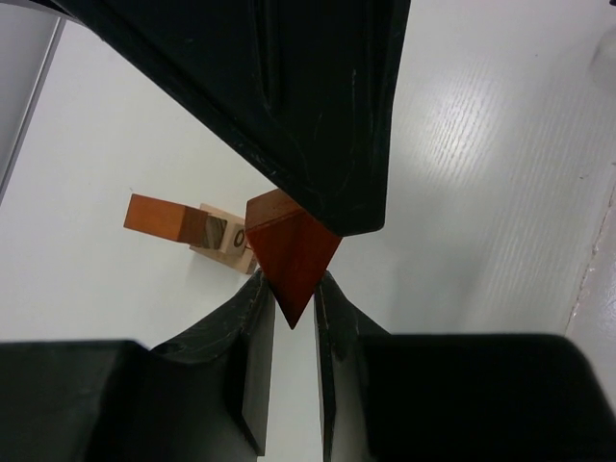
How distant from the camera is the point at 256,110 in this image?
0.071 m

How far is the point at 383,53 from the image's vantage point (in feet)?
0.232

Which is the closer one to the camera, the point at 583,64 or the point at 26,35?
the point at 583,64

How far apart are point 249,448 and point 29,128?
2.112ft

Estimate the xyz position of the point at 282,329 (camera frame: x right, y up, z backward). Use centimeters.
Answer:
(-2.7, -9.3, -35.5)

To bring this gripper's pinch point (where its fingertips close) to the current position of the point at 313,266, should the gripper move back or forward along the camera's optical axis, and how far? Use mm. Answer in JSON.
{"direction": "back", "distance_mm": 25}

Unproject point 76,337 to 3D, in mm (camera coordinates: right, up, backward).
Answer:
(-286, -129, -454)

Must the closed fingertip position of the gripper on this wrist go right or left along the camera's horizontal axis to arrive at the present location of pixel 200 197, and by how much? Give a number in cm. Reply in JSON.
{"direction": "left", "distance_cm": 11.6}

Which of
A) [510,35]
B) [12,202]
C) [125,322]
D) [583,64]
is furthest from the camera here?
[12,202]

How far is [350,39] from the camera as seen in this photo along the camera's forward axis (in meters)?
0.070

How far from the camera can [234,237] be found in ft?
1.160

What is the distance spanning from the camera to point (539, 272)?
0.953 ft

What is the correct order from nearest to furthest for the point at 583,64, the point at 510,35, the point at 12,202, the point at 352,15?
the point at 352,15
the point at 583,64
the point at 510,35
the point at 12,202

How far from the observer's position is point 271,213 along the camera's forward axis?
120 mm

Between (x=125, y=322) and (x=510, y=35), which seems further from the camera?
(x=125, y=322)

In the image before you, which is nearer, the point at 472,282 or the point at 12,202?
the point at 472,282

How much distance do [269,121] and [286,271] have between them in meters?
0.062

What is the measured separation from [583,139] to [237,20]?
1.061ft

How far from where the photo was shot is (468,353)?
0.108 ft

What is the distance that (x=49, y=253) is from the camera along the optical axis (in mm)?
491

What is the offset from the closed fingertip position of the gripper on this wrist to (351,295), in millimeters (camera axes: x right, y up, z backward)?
(43, -40, -192)

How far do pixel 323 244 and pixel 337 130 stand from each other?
0.170 ft

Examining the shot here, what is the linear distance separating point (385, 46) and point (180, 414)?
0.222 feet

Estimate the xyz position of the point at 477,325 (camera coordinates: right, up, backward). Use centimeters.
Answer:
(13.3, -7.6, -30.1)

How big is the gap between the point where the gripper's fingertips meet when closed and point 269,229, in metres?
0.039

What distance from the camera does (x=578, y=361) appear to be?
0.033 m
